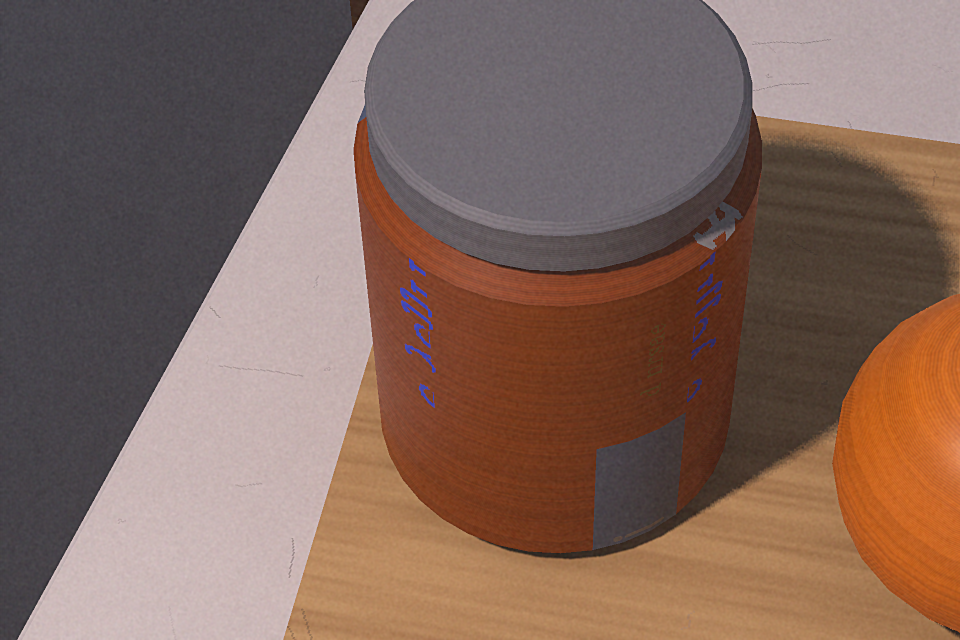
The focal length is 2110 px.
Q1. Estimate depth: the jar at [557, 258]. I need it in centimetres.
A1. 41.8 centimetres

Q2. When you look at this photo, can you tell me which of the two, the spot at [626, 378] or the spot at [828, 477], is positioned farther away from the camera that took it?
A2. the spot at [828, 477]

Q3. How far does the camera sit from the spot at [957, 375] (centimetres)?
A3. 45.0 centimetres

